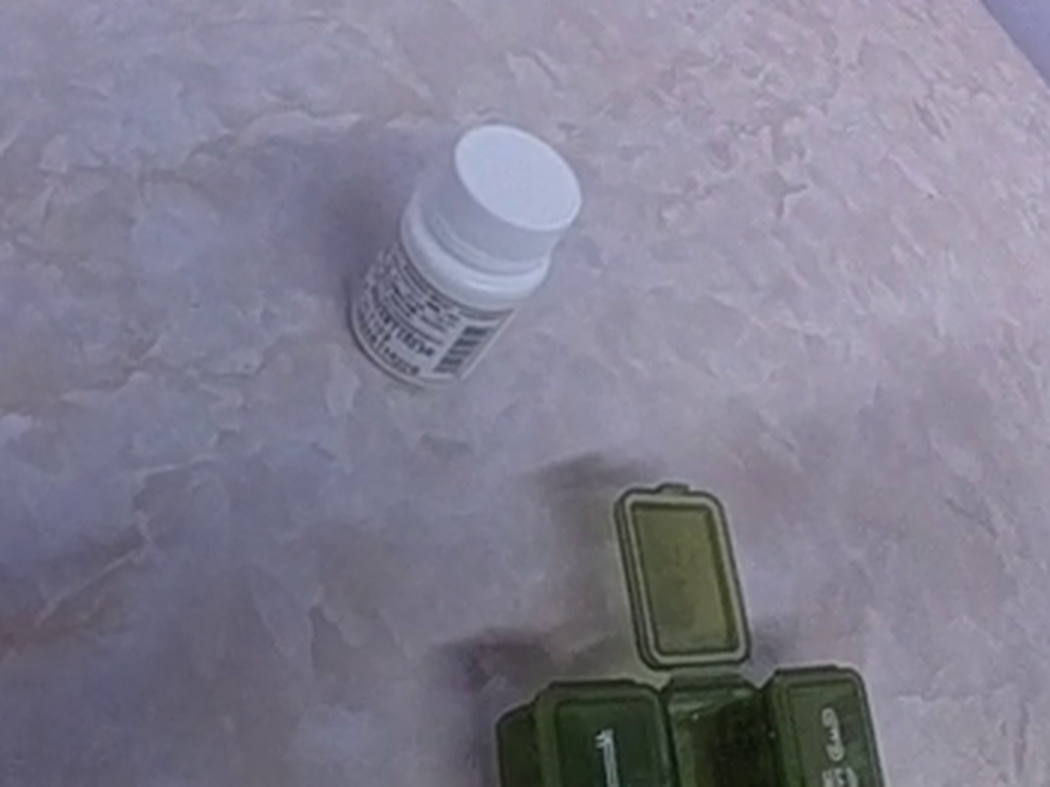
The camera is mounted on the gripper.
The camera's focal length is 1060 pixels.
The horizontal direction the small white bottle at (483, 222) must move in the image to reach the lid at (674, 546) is right.
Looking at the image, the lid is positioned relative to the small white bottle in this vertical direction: down.
